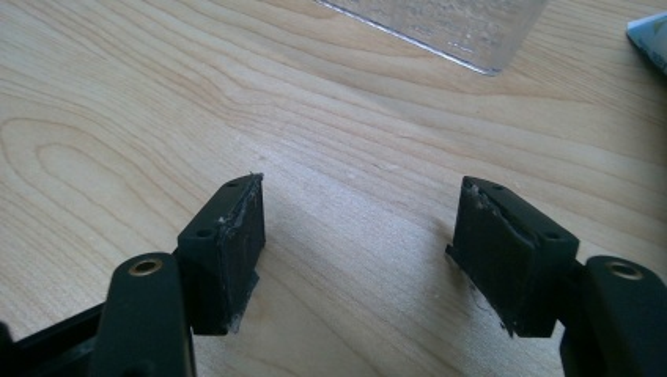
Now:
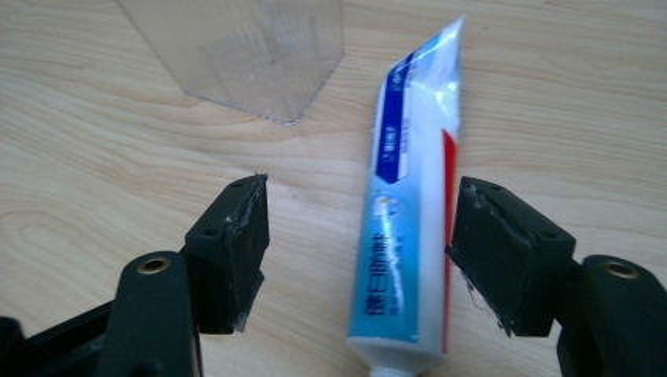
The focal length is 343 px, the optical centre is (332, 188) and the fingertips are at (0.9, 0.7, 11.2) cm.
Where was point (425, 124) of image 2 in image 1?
out of view
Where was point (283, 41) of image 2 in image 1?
out of view
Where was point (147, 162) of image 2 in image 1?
[255, 84]
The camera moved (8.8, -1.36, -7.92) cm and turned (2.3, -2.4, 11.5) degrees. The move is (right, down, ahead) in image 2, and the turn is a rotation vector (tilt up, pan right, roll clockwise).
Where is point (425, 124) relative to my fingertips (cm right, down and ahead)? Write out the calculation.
Match in image 1: out of view, so can't triangulate
Depth: about 16.8 cm
Right of the camera = (x - centre x) * depth / focal length = (425 - 332) * 16.8 / 343 = 4.6 cm
Down from the camera = (y - centre y) * depth / focal length = (124 - 188) * 16.8 / 343 = -3.1 cm
From the fingertips = (right, down, depth) - fingertips = (4.6, -3.1, 16.8) - (0.9, 0.7, 11.2) = (3.7, -3.8, 5.6) cm
Between the fingers? no
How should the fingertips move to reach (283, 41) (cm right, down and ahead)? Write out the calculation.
Match in image 1: out of view, so can't triangulate
Depth: about 17.5 cm
Right of the camera = (x - centre x) * depth / focal length = (283 - 332) * 17.5 / 343 = -2.5 cm
Down from the camera = (y - centre y) * depth / focal length = (41 - 188) * 17.5 / 343 = -7.5 cm
From the fingertips = (right, down, depth) - fingertips = (-2.5, -7.5, 17.5) - (0.9, 0.7, 11.2) = (-3.4, -8.2, 6.3) cm
Between the fingers? no
